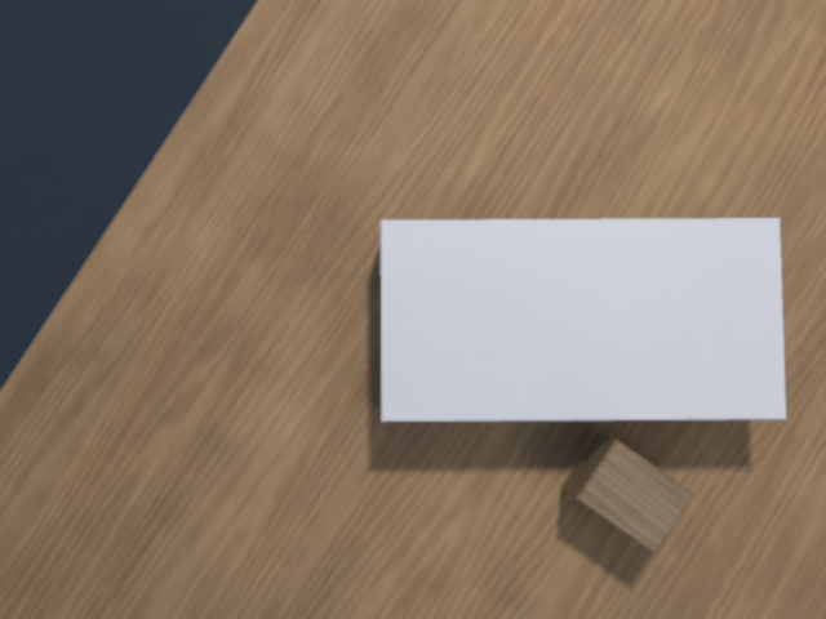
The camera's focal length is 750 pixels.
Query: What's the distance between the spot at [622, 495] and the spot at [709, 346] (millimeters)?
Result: 82
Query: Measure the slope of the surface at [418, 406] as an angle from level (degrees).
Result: 0
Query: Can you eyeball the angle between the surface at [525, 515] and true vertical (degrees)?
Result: 90
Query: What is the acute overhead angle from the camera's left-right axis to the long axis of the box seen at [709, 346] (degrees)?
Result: 0
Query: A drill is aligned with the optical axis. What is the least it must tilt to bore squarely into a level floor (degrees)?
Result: 3
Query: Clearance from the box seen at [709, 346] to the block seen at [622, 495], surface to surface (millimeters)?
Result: 9
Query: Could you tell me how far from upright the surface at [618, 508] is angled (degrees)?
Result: 90
